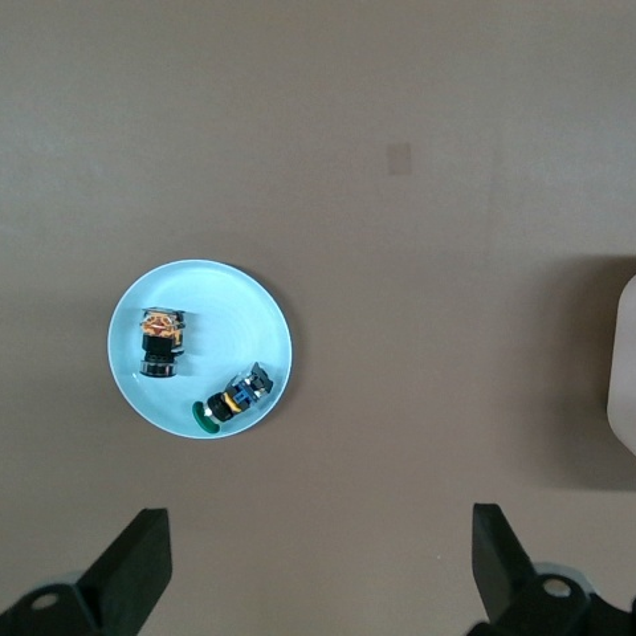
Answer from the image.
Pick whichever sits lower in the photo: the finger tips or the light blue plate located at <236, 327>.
The finger tips.
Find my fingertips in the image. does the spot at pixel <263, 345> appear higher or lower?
Higher.
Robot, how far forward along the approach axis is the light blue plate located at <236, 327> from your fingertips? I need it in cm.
36.8 cm.
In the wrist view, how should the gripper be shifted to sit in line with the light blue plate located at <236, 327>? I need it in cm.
11.4 cm to the left, then 2.6 cm up.
